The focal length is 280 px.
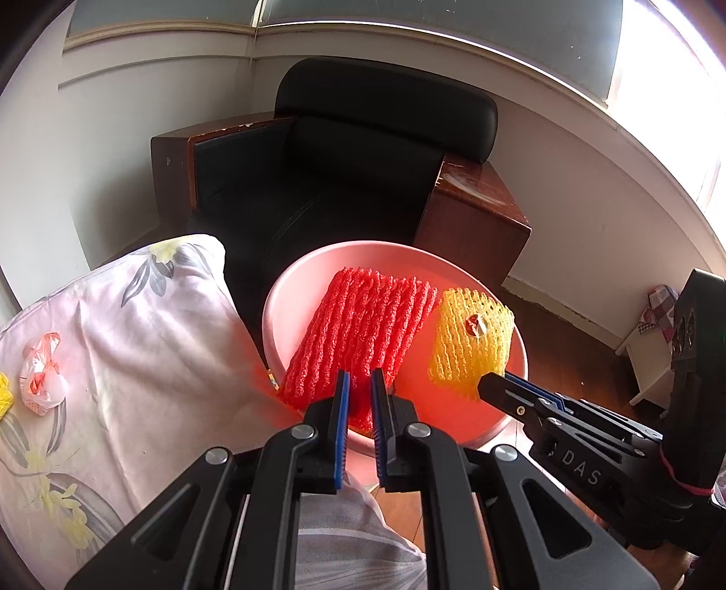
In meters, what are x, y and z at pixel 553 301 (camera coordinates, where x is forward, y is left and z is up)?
(1.185, -0.982, 0.038)

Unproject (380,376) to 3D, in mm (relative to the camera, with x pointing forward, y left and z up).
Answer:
(117, -8, -29)

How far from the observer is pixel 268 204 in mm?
646

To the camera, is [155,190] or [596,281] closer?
[155,190]

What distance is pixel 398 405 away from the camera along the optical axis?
9.7 centimetres

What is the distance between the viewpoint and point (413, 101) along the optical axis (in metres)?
0.732

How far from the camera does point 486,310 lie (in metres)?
0.190

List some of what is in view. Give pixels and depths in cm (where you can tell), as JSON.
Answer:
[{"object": "yellow net", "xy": [472, 336]}, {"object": "pink bucket", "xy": [282, 291], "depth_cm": 21.7}, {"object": "crumpled white-and-red wrapper", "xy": [41, 372]}, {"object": "floral cloth", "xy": [136, 345], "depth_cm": 17.8}, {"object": "yellow scrap", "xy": [3, 395]}, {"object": "red foam fruit net", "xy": [363, 331]}]

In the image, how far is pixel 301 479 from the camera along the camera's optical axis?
0.215 feet

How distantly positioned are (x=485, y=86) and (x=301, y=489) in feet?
3.851

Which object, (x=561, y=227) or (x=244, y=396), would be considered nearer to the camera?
(x=244, y=396)

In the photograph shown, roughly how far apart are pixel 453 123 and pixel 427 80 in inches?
7.59

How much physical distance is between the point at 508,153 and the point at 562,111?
310 millimetres

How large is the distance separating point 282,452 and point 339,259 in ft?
0.750

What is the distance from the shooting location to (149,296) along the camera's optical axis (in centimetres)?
22.1

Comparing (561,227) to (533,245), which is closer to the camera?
(561,227)

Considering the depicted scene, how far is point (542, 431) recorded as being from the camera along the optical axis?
0.086 m

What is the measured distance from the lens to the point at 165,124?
73.0 centimetres
